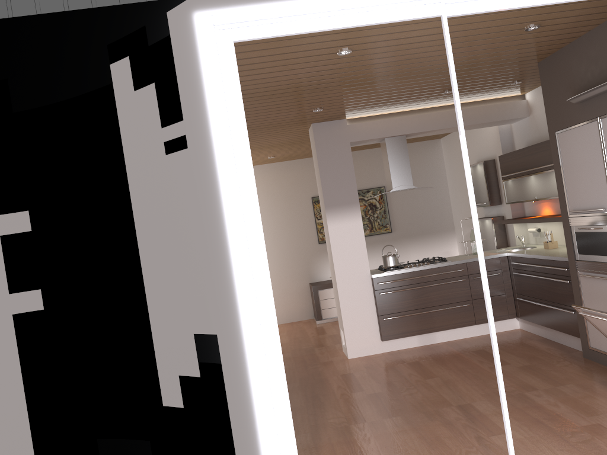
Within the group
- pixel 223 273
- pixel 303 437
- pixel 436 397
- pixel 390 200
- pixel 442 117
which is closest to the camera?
pixel 223 273

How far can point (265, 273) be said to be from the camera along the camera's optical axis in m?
2.48

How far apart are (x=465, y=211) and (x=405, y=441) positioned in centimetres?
554

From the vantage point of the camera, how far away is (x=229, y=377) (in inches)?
95.9

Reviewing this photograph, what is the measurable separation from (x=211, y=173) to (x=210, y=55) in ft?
1.79

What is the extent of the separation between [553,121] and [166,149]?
3665mm

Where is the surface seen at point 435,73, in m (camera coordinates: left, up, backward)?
(-1.15, 1.34, -4.57)

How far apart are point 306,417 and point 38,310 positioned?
2.61 metres

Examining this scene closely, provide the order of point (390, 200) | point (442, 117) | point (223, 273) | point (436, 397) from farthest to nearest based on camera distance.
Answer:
point (390, 200) → point (442, 117) → point (436, 397) → point (223, 273)

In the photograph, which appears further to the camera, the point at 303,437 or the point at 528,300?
the point at 528,300

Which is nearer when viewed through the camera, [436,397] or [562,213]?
[436,397]

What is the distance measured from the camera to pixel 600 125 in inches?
159

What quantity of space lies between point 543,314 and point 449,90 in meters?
2.50

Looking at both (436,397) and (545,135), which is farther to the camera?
(545,135)

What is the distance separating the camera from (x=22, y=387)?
93.0 inches

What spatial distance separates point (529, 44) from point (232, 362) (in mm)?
3396

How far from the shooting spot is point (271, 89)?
14.0ft

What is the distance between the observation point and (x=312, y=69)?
3.89 metres

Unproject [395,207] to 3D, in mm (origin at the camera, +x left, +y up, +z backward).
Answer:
(-1579, 340, -9004)

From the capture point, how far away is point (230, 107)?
2470 mm

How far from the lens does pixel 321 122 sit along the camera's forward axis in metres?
5.96

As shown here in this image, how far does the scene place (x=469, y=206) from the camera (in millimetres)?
8324

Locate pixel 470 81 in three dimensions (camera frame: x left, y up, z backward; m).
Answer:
(-1.62, 1.41, -5.08)
